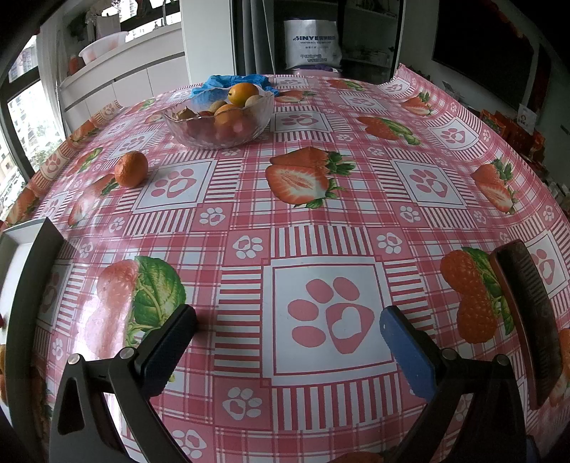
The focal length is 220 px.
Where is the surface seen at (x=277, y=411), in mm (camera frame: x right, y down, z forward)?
(-5, 83, 85)

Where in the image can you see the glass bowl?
[218,123]

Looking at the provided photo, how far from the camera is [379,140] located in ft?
0.773

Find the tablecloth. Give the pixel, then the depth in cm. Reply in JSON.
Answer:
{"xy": [356, 228], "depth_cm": 15.1}

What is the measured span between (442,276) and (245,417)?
15.3 centimetres

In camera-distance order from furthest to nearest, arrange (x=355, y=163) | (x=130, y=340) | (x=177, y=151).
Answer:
(x=177, y=151) → (x=355, y=163) → (x=130, y=340)

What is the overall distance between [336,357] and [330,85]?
0.511 meters

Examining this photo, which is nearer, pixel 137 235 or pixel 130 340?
pixel 130 340

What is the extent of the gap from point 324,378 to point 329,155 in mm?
194

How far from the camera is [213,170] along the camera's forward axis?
0.639 feet

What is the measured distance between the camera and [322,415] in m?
0.083

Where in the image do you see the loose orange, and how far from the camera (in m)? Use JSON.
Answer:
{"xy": [131, 173], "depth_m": 0.170}

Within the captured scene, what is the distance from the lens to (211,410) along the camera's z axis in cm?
8.4

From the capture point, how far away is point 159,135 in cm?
25.8

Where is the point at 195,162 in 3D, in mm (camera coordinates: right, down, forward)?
(-96, -85, 205)

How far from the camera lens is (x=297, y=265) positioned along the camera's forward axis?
13.4 centimetres

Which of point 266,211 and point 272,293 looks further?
point 266,211

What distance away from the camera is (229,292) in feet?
0.406

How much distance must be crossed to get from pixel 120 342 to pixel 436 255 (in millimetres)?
229

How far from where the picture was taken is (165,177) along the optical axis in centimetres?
19.3
